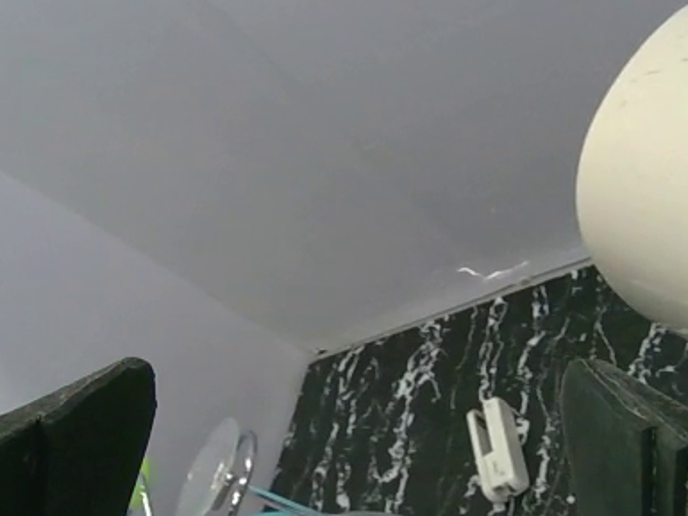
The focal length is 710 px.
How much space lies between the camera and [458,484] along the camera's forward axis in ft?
2.275

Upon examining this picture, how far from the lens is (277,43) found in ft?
2.190

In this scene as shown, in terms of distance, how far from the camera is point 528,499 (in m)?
0.615

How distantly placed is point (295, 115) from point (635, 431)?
657 millimetres

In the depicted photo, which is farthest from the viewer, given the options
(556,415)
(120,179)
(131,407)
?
(120,179)

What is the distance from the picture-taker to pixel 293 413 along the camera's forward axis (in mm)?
1032

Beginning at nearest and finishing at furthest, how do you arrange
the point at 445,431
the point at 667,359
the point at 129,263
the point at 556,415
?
the point at 667,359, the point at 556,415, the point at 445,431, the point at 129,263

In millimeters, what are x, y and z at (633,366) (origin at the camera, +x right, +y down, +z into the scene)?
(259, 97, 606)

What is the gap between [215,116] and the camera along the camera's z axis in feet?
2.513

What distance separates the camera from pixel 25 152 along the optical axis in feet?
2.922

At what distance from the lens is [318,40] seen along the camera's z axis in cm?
65.0

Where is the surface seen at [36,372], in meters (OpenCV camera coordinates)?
(-0.369, 0.138, 0.864)

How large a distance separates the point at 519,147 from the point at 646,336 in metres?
0.214

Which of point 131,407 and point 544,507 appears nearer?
point 131,407

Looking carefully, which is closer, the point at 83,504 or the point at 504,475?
the point at 83,504

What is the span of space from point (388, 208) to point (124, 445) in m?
0.680

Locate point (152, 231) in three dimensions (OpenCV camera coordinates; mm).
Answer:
(-253, -35, 959)

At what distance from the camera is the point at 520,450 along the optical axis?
0.651m

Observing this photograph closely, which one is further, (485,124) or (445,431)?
(445,431)

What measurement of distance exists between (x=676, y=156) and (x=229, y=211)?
607 mm

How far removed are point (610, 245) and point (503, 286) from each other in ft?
1.278

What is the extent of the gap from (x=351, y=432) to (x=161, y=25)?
0.520m

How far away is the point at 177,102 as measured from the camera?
0.763 m
